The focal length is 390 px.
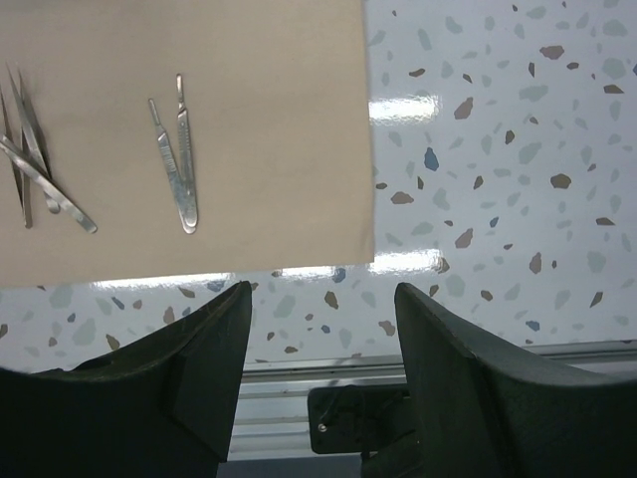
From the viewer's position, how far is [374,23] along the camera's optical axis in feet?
1.12

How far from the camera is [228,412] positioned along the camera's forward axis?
0.12m

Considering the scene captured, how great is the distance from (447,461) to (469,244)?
0.31 meters

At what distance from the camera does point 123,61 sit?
34.5 cm

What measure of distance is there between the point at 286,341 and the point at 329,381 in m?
0.06

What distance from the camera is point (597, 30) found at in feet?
1.11

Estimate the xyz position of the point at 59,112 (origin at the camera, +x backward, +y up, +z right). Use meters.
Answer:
(-0.353, 0.121, -0.244)

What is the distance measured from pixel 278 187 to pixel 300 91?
88mm

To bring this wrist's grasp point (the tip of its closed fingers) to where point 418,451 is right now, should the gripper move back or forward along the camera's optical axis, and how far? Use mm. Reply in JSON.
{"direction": "forward", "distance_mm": 136}

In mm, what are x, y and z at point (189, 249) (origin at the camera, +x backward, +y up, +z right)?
(-377, -4, -132)

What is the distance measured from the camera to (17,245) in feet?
1.24

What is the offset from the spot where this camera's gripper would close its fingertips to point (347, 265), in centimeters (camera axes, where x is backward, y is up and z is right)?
(-23.1, -0.2, 2.2)

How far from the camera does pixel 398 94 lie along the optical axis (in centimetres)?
35.1

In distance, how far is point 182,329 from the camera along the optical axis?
0.319 feet

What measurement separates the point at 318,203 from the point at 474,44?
0.20 meters

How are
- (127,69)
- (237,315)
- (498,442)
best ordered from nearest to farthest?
(498,442) < (237,315) < (127,69)

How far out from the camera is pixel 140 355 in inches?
3.17

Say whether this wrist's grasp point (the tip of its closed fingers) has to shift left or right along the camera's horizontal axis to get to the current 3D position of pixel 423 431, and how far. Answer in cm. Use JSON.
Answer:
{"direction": "right", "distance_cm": 2.9}

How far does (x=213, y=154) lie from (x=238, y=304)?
0.27 metres

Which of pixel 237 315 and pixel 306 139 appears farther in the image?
pixel 306 139

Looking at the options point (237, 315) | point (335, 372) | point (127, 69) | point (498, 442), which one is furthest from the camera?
point (335, 372)

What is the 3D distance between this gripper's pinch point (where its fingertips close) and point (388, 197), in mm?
235

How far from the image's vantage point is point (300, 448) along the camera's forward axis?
0.41 metres

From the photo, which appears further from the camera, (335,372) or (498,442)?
(335,372)

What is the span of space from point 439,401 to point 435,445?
0.01m

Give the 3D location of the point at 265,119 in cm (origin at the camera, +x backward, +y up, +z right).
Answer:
(-35.4, 11.3, -5.5)
